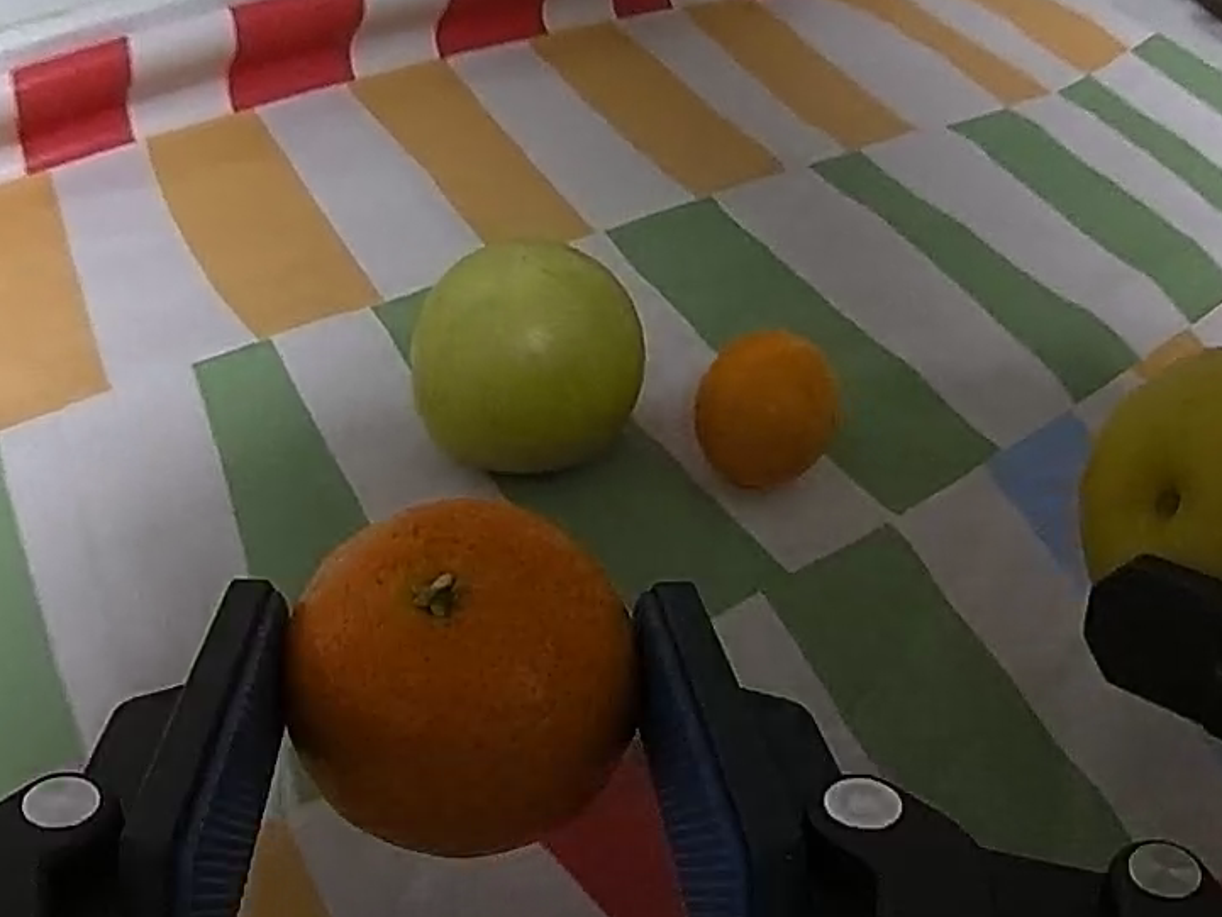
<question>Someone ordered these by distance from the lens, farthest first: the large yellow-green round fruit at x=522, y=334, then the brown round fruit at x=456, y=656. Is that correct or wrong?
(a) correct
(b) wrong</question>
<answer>(a) correct</answer>
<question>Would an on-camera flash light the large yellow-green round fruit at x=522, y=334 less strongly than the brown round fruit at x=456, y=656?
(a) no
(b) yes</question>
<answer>(b) yes</answer>
